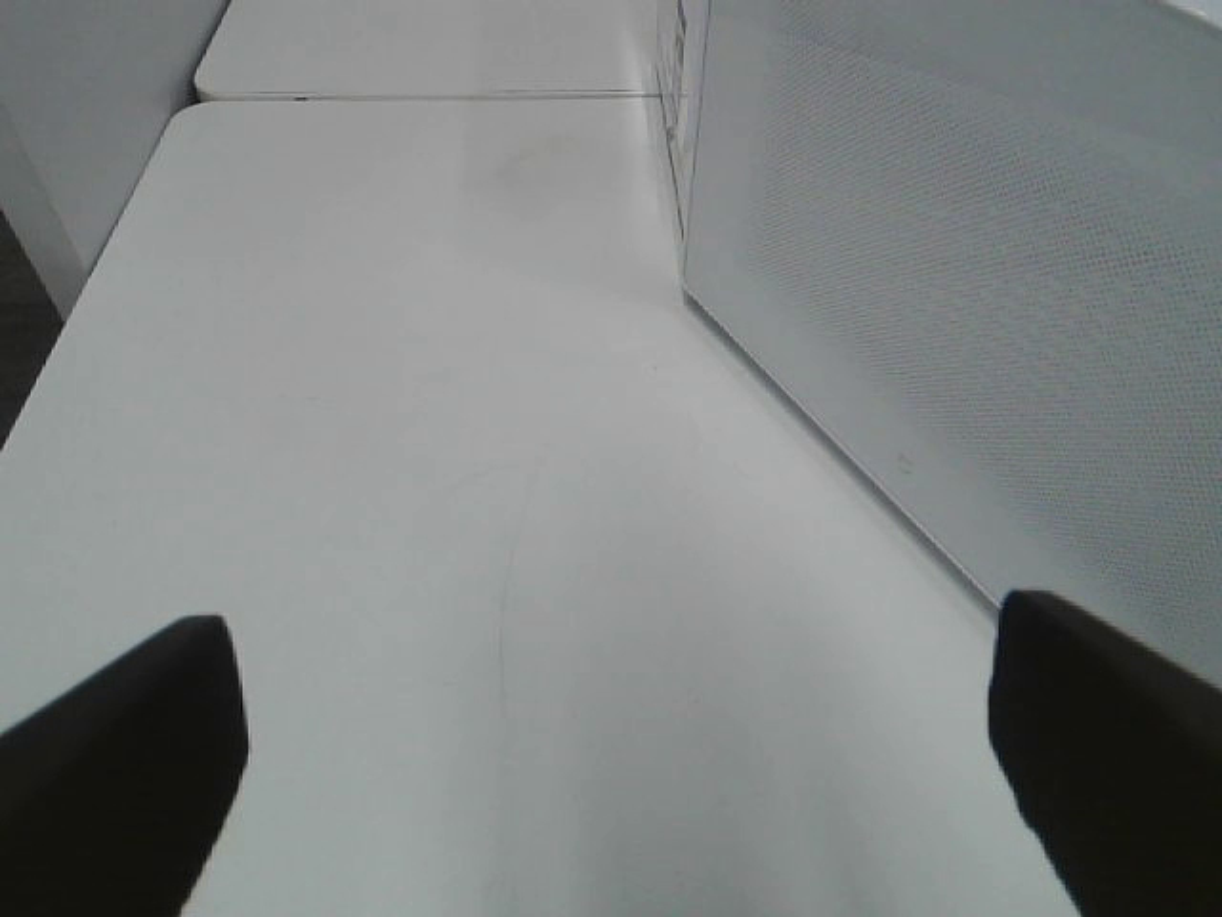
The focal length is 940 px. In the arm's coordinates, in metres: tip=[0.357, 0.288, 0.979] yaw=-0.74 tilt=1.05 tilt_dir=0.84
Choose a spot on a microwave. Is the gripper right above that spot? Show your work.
Microwave: pixel (955, 287)
Spot straight below the gripper: below the picture
Offset right in the picture ≈ 0.133 m
Offset up in the picture ≈ 0.213 m
Picture right, in the arm's axes = (cos(yaw), sin(yaw)) = (cos(-0.74), sin(-0.74)) = (0.738, -0.674)
Picture up, in the arm's axes = (-sin(yaw), cos(yaw)) = (0.674, 0.738)
Move = offset right * picture right + offset up * picture up = 0.133 * (0.738, -0.674) + 0.213 * (0.674, 0.738) = (0.242, 0.068) m
Target = tip + move = (0.357, 0.288) + (0.242, 0.068) = (0.599, 0.356) m
Distance to move = sqrt(0.242^2 + 0.068^2) = 0.251 m
Lined up (within 0.02 m)? 0.251 >= 0.02, so no
